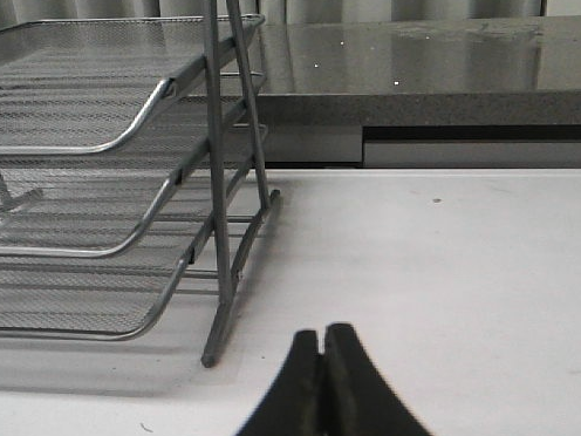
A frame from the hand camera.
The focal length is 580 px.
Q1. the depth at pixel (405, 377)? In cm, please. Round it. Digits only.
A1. 38

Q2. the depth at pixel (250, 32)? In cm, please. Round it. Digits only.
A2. 53

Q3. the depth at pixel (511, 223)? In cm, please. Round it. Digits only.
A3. 55

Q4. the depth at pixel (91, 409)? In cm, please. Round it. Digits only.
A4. 37

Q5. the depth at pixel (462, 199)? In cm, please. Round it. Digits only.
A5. 61

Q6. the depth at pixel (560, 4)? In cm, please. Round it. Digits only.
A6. 114

